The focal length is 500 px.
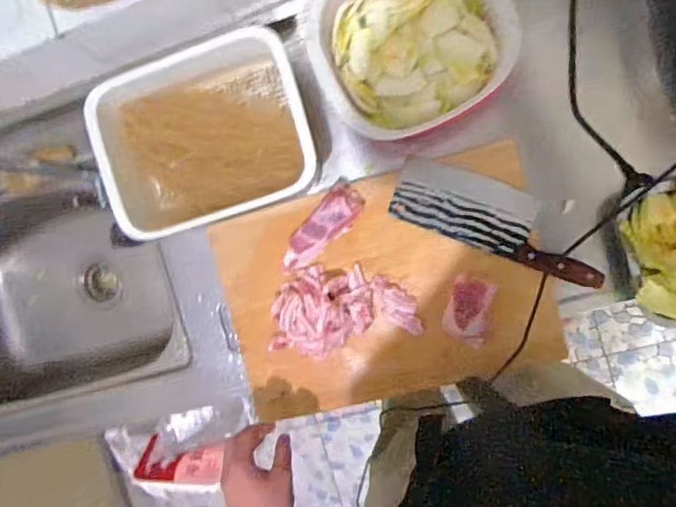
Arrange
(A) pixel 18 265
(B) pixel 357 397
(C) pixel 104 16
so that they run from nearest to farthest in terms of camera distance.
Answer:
1. (C) pixel 104 16
2. (B) pixel 357 397
3. (A) pixel 18 265

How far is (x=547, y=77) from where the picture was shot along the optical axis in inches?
37.23

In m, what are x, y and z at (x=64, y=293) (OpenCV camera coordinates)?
(-0.617, 0.090, 1.135)

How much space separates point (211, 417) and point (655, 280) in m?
0.729

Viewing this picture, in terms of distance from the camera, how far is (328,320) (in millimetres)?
716

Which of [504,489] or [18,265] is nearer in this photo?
[504,489]

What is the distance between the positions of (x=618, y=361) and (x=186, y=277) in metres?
1.345

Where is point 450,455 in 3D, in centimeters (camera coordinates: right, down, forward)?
(12.6, 22.6, 56.3)

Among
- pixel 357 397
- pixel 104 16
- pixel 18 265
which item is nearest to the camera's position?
pixel 104 16

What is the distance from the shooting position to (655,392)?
1.542 metres

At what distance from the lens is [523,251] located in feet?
2.307

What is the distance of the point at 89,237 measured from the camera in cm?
114.8

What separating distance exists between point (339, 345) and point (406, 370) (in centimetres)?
10.9

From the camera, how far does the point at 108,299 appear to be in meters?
1.086

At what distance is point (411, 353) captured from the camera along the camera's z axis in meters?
0.757

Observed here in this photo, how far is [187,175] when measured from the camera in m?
0.770

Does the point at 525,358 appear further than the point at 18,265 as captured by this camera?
No

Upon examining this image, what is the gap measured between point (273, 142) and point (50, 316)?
2.381ft

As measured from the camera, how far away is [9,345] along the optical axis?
106.8 centimetres

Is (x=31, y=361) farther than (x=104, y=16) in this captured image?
Yes

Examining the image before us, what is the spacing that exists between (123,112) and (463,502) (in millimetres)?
678

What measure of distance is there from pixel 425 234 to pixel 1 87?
0.697 meters

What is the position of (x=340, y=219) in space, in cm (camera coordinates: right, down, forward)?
(0.4, -4.9, 73.1)
